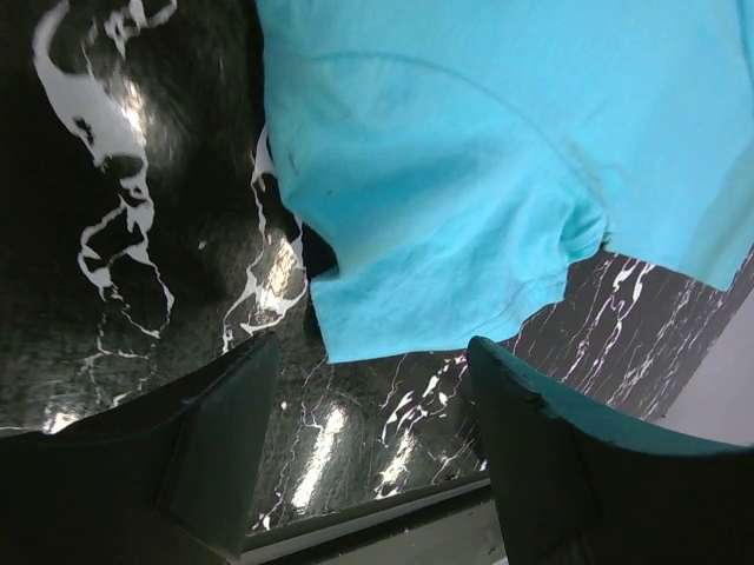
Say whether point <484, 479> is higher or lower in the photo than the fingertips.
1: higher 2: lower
2: lower

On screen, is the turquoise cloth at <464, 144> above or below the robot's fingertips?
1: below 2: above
2: above

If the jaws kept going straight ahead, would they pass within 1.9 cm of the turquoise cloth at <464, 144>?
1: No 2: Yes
1: No

